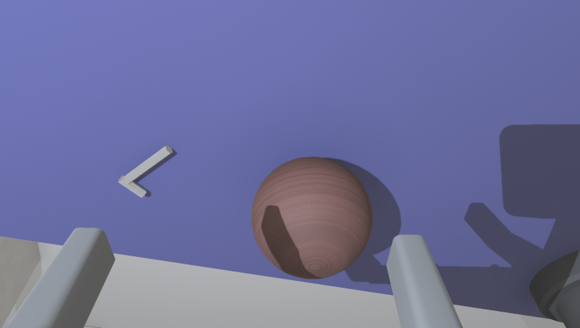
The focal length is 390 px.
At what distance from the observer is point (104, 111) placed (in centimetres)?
21.6

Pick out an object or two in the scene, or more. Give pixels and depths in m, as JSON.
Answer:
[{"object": "hex key", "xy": [142, 169], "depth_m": 0.238}, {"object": "ball", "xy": [312, 217], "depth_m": 0.190}]

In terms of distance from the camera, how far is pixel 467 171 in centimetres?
25.0

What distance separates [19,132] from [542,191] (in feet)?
1.088

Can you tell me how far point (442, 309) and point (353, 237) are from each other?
11.2cm

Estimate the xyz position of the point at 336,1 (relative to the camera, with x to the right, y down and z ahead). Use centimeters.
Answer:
(2.2, -7.5, 17.9)

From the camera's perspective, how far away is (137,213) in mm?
271

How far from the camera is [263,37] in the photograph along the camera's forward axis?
19.0cm

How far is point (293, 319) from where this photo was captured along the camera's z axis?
2.036 meters

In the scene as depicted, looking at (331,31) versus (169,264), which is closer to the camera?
(331,31)

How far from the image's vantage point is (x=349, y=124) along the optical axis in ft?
0.736

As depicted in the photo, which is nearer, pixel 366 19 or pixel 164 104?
pixel 366 19

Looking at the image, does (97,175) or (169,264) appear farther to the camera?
(169,264)

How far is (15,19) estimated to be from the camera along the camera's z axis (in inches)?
7.17

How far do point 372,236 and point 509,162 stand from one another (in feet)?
0.347

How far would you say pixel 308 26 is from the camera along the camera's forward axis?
186mm

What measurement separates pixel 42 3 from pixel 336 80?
143mm

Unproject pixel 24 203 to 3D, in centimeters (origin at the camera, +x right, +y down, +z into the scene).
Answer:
(-18.0, 2.7, 26.3)
